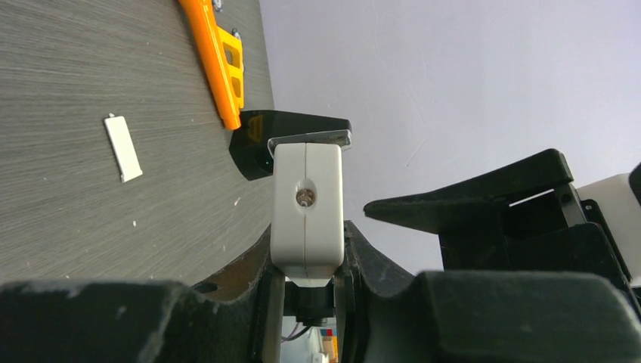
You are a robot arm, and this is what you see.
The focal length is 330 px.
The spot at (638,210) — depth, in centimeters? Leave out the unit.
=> 17.5
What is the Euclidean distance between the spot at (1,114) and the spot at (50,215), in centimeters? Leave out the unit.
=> 7.7
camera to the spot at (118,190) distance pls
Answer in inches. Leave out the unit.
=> 12.2
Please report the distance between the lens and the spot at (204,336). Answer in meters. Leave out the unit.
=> 0.045
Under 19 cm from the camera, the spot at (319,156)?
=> Yes
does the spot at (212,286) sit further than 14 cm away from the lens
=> No
